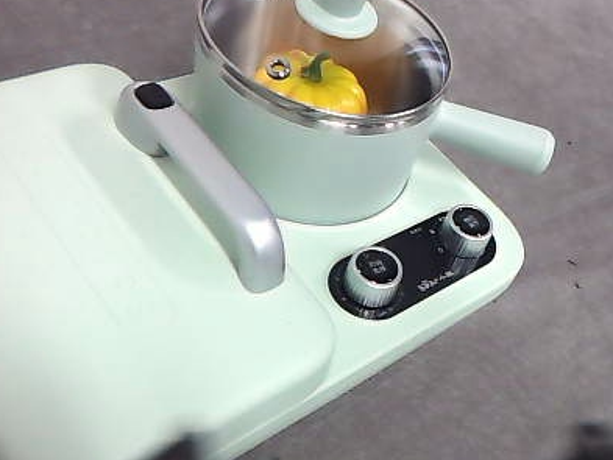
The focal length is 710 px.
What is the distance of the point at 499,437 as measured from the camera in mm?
446

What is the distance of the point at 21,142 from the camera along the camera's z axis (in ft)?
1.373

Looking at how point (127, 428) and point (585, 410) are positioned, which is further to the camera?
point (585, 410)

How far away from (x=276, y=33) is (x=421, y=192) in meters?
0.144

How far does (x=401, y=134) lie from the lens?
419mm

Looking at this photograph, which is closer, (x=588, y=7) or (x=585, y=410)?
(x=585, y=410)

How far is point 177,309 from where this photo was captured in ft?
1.192

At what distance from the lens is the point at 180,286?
37.3 centimetres

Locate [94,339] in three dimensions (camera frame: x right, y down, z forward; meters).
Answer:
(-0.099, 0.052, 0.346)

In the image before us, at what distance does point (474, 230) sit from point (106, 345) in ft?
0.798

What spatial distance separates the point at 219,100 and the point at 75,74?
0.102 meters

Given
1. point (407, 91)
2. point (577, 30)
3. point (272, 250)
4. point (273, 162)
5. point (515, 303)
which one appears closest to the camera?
point (272, 250)

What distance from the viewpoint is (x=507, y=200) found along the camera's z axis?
0.602 metres

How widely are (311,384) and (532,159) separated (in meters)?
0.218

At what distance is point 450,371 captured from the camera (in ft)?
1.551

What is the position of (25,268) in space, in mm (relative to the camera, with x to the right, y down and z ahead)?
(-135, 20, 365)

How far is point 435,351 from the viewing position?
481 mm

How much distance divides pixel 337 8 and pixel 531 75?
38.8 centimetres

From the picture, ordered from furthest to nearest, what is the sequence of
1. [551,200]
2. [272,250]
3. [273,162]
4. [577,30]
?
1. [577,30]
2. [551,200]
3. [273,162]
4. [272,250]

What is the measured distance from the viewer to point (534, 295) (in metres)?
0.533

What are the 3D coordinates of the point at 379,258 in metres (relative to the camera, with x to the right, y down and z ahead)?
(0.045, 0.017, 0.432)

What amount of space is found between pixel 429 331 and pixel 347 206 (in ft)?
0.312
